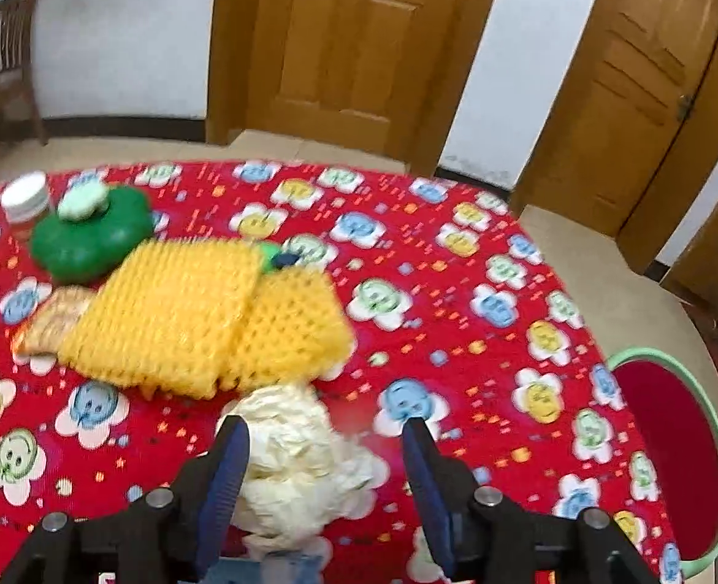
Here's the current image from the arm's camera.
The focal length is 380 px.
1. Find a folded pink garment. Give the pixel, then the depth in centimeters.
No folded pink garment in view.
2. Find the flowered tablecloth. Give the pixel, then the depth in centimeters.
(457, 303), 24.6 cm
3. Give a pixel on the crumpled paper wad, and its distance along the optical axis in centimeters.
(297, 463), 11.7 cm
